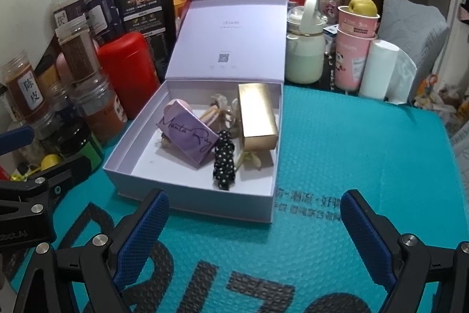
Operator: Turned a quarter turn clockwise, would the white roll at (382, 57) sit above the red canister in the picture?
[A] no
[B] yes
Robot: A
Operator: Which side should I shove the red canister from, left or right, so it slides out of the frame across the more distant side edge?
[A] right
[B] left
Robot: B
